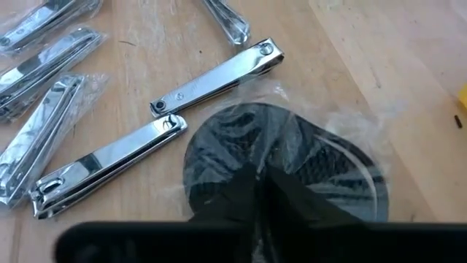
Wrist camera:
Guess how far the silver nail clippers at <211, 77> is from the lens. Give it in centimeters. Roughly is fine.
Roughly 12 centimeters from the viewpoint.
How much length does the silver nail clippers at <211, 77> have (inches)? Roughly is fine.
My estimate is 3 inches.
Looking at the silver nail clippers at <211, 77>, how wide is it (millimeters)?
roughly 13 millimeters
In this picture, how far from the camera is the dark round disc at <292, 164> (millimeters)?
Around 105 millimeters.
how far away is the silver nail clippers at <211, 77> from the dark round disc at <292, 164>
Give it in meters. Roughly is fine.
My estimate is 0.06 meters.
